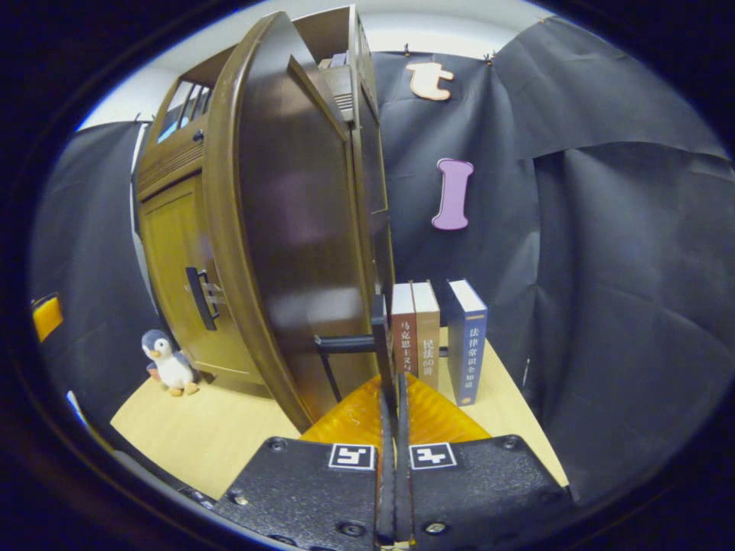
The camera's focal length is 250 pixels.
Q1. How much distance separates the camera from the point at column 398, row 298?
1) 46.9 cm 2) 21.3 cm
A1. 1

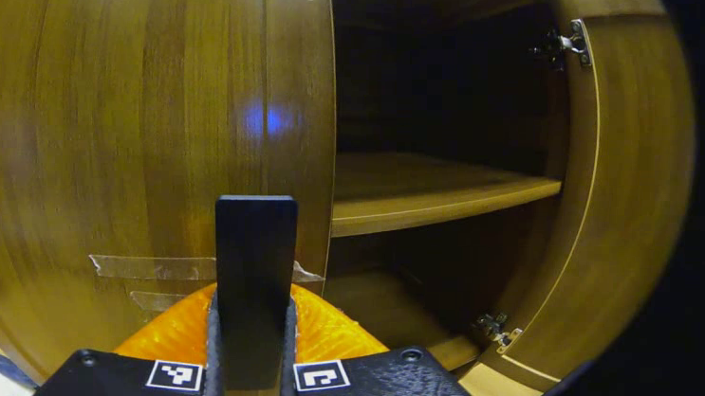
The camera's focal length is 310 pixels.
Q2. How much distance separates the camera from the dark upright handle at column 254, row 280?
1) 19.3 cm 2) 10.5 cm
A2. 2

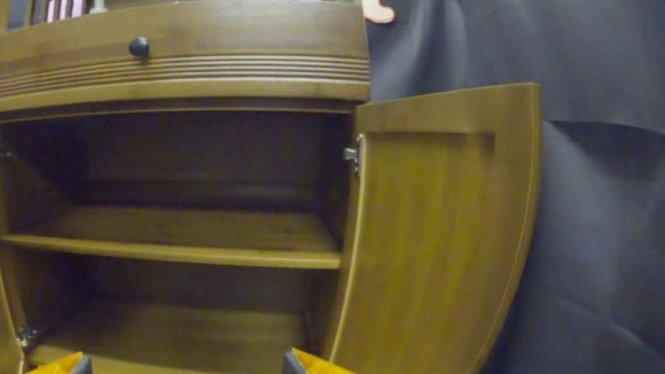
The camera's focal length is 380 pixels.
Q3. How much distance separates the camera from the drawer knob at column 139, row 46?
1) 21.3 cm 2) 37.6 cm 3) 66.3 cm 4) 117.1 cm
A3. 2

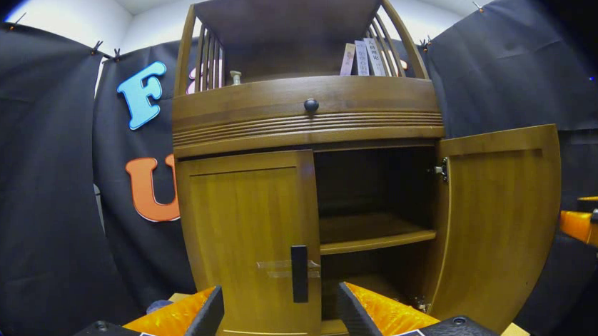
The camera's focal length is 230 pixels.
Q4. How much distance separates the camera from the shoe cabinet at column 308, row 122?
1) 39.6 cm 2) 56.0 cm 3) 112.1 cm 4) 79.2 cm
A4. 1

